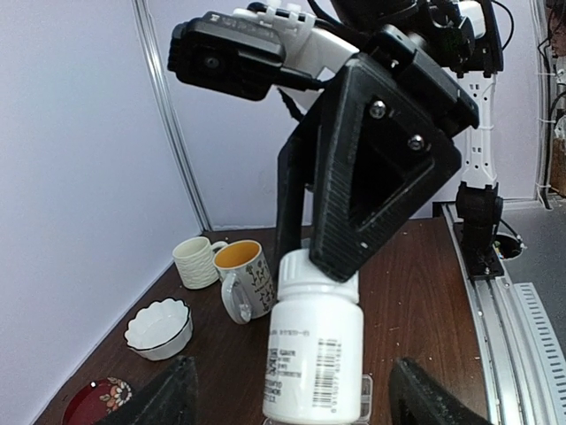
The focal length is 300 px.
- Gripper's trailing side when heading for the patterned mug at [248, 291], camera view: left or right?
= right
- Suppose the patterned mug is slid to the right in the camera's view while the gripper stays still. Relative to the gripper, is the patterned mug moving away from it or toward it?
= toward it
